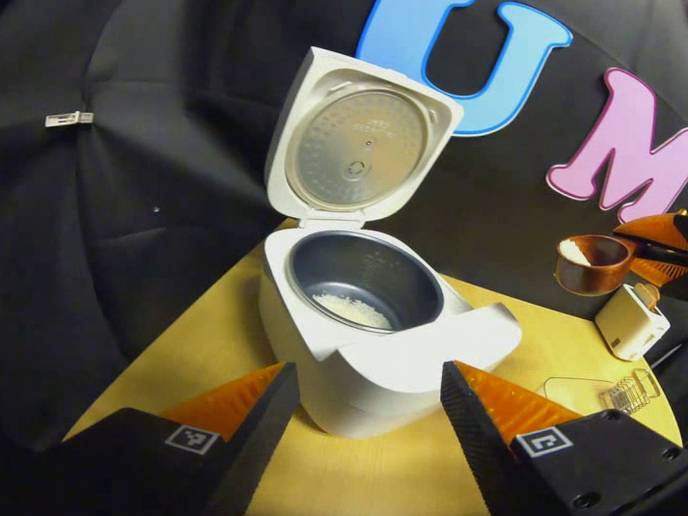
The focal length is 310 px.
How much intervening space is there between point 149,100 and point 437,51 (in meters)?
0.533

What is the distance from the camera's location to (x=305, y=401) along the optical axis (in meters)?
0.302

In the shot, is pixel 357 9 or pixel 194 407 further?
pixel 357 9

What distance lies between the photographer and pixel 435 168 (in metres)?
0.511

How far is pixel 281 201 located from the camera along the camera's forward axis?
38.9cm

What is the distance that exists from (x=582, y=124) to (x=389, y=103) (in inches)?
14.00

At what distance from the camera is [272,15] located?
358 millimetres

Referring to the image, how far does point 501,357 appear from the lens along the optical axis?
0.268 meters

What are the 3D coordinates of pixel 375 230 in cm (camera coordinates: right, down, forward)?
(6.7, -6.7, 65.0)

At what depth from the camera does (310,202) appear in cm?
41.8

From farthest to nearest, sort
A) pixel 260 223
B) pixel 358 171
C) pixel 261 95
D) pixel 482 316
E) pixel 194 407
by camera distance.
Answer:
pixel 260 223 → pixel 261 95 → pixel 358 171 → pixel 482 316 → pixel 194 407

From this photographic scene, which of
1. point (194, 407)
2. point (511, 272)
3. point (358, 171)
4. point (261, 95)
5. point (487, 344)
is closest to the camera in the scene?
point (194, 407)

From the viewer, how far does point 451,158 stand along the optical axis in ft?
1.602

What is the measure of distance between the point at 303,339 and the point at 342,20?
0.509 metres

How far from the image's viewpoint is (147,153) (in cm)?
50.4

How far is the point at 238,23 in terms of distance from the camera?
0.374 metres

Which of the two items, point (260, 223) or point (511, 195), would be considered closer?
point (511, 195)

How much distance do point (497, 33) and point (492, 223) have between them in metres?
0.411

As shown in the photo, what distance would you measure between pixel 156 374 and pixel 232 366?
0.106 metres

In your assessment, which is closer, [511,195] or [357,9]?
[357,9]

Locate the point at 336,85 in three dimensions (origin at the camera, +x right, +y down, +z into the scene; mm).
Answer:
(-13, -212, 289)

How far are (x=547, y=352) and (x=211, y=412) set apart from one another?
27.69 inches

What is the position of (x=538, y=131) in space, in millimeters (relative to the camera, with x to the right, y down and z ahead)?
(326, -237, 404)
